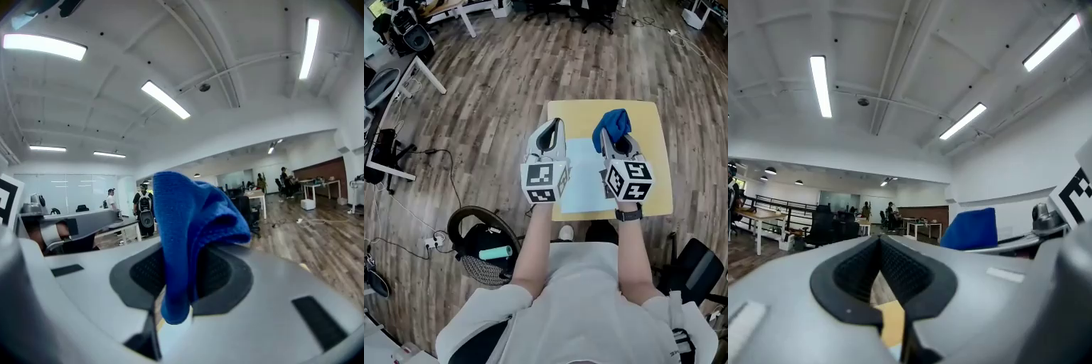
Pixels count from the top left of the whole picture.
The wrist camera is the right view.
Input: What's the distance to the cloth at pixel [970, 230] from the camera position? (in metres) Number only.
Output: 0.16
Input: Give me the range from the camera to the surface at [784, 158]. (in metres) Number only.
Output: 2.09
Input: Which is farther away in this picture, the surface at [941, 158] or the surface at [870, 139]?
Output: surface at [941, 158]
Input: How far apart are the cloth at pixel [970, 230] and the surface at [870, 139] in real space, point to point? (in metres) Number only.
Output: 3.68
